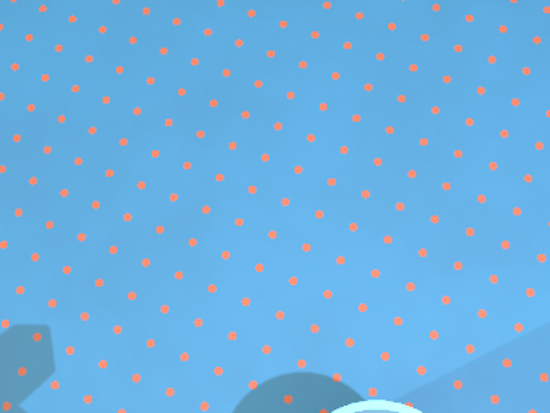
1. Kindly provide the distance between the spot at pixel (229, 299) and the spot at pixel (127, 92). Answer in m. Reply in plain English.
Somewhere around 0.121 m.
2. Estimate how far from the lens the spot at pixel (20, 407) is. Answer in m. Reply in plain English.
Approximately 0.407 m.
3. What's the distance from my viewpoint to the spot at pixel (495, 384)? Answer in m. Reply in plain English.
It's 0.404 m away.
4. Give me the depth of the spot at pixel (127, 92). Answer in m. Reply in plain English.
Looks like 0.442 m.
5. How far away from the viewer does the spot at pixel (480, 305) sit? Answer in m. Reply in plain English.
Somewhere near 0.412 m.
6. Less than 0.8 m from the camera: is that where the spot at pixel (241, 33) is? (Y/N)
Y
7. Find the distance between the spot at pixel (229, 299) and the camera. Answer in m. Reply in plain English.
I'd estimate 0.416 m.
